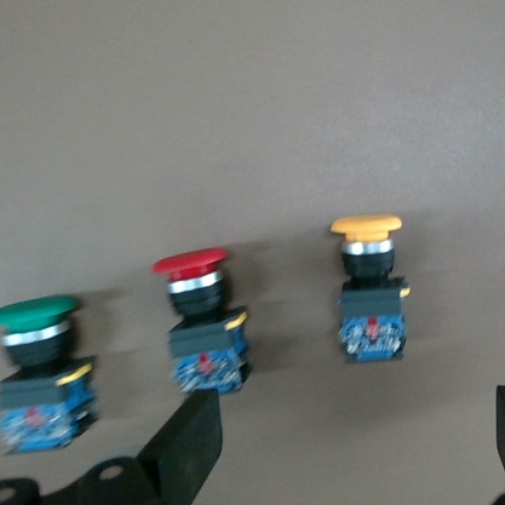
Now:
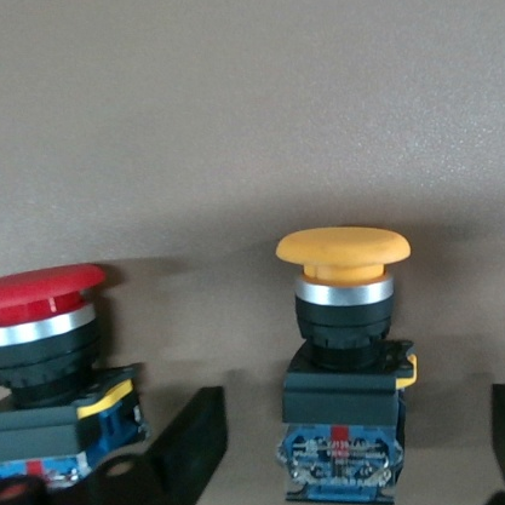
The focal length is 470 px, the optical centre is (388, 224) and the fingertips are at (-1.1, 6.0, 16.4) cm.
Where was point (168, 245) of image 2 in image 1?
[259, 234]
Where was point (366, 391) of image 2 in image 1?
[385, 298]
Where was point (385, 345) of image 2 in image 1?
[391, 278]
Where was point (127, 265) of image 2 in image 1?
[235, 247]
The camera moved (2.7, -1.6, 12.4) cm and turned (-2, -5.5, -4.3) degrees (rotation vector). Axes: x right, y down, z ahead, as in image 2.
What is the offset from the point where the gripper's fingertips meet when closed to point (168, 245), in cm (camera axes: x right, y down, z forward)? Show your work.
In image 1: (259, 234)
Lens distortion: small
Corrected for the turn = (259, 234) rotated by (2, 5.5, 4.3) degrees = (307, 210)
Shift in x = 307 - 168 = 139 px
Pixels from centre = 307 - 388 = -81 px
Depth = (focal length * move right - pixels from centre * move ahead) / shift = (470 * 2.7 - (-81) * 12.4) / 139 = (1269 - (-1004.4)) / 139 = 2273.4 / 139 = 16.4 cm
Right of the camera = (x - centre x) * depth / focal length = (168 - 388) * 16.4 / 470 = -7.7 cm
Down from the camera = (y - centre y) * depth / focal length = (245 - 224) * 16.4 / 470 = 0.7 cm
From the fingertips = (right, down, depth) - fingertips = (-7.7, 0.7, 16.4) - (-1.1, 6.0, 16.4) = (-6.6, -5.3, 0.0) cm
Between the fingers? no
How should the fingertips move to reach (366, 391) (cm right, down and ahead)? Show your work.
In image 1: (385, 298)
Lens distortion: small
Corrected for the turn = (385, 298) rotated by (2, 5.5, 4.3) degrees = (425, 283)
Shift in y = 283 - 391 = -108 px
Pixels from centre = 283 - 224 = 59 px
Depth = (focal length * move down - pixels from centre * move ahead) / shift = (470 * (-1.6) - 59 * 12.4) / (-108) = (-752 - 731.6) / (-108) = -1483.6 / (-108) = 13.7 cm
Right of the camera = (x - centre x) * depth / focal length = (366 - 388) * 13.7 / 470 = -0.6 cm
Down from the camera = (y - centre y) * depth / focal length = (391 - 224) * 13.7 / 470 = 4.9 cm
From the fingertips = (right, down, depth) - fingertips = (-0.6, 4.9, 13.7) - (-1.1, 6.0, 16.4) = (0.5, -1.1, -2.7) cm
Between the fingers? maybe
